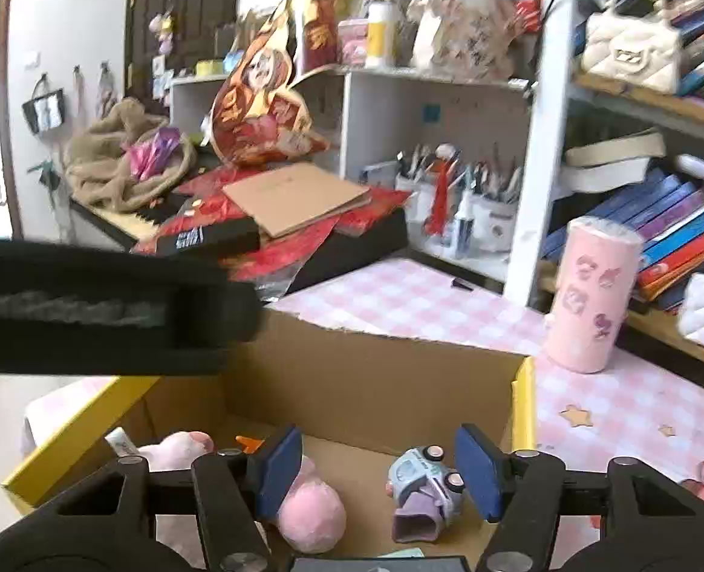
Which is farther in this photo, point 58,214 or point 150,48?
point 58,214

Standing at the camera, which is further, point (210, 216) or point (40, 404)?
point (210, 216)

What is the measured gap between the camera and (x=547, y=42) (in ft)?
1.557

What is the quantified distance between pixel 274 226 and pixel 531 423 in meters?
0.543

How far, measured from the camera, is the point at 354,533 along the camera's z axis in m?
0.282

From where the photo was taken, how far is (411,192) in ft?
2.589

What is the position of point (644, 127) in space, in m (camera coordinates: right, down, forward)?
(0.405, -0.234, 0.512)

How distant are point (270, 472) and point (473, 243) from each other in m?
0.713

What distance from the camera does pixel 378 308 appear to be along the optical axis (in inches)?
23.02

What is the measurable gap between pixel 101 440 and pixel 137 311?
21.0 cm

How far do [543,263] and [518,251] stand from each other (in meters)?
0.061

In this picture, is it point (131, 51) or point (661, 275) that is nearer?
point (661, 275)

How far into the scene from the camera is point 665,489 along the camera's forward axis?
0.063m

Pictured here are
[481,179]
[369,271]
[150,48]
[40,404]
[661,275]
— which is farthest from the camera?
[150,48]

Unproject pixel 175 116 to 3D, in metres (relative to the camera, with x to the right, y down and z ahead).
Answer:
(-0.570, -0.553, 1.306)

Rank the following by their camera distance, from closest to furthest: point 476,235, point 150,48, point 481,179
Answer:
point 476,235 < point 481,179 < point 150,48

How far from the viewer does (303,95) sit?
33.62 inches

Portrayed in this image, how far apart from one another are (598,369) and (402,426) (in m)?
0.282

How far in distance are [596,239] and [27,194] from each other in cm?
255.1

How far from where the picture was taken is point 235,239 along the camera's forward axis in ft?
2.116

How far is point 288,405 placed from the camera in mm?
356

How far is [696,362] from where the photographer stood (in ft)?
1.509

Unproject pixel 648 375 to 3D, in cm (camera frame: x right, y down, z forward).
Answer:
(36.5, 10.3, 46.1)
